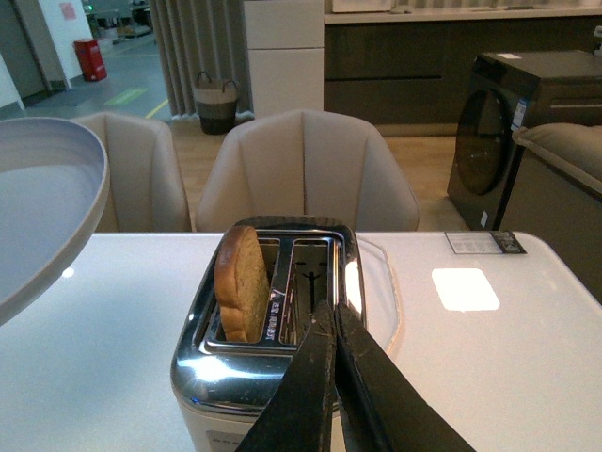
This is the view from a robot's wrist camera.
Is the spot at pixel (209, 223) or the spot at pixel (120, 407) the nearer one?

spot at pixel (120, 407)

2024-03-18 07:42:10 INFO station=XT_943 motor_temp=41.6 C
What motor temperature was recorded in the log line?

41.6 C

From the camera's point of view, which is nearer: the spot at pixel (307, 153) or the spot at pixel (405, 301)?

spot at pixel (405, 301)

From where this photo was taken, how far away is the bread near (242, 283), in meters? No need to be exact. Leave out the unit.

0.32

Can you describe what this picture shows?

A dark gripper reaches toward a shiny toaster holding a slice of bread on a white table, with beige chairs and a home-like room behind it.

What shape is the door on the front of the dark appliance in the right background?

Round

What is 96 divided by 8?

96 divided by 8 is 12.

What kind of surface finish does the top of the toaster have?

It has a shiny, mirror-like metallic finish.

